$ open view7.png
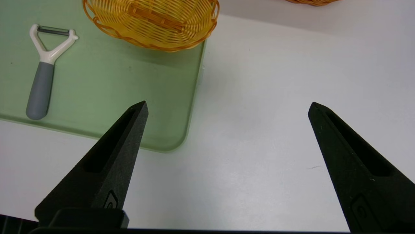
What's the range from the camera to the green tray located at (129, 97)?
around 32.4cm

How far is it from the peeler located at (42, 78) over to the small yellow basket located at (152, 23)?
around 18.2cm

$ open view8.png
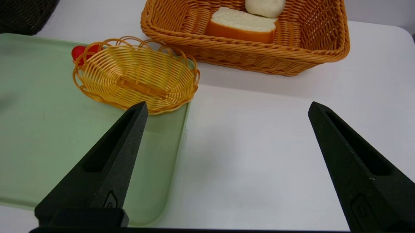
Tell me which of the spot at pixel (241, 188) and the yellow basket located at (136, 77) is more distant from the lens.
the yellow basket located at (136, 77)

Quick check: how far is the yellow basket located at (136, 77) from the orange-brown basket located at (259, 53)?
around 19.4cm

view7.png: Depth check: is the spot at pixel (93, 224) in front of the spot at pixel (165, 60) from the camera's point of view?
yes

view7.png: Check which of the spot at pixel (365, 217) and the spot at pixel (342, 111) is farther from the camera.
the spot at pixel (342, 111)

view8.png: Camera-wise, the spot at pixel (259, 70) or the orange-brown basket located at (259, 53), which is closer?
the orange-brown basket located at (259, 53)

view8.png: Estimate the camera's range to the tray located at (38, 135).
around 31.0cm

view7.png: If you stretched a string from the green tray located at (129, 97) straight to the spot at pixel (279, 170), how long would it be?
around 25.4cm

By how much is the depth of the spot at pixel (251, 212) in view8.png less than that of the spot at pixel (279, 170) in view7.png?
4.5cm

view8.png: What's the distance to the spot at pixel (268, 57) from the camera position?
around 30.3cm

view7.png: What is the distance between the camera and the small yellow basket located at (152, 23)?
around 31.3cm

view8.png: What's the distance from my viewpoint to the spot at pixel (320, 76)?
around 37.0cm

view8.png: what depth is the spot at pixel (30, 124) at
around 31.8cm

